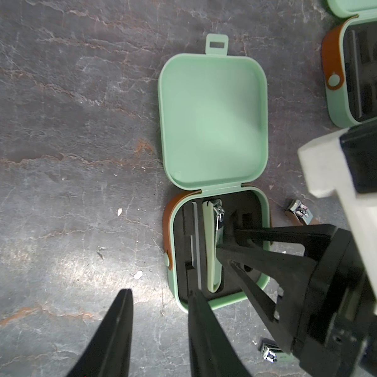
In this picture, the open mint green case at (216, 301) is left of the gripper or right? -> right
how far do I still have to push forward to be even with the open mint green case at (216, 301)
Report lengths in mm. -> approx. 76 mm
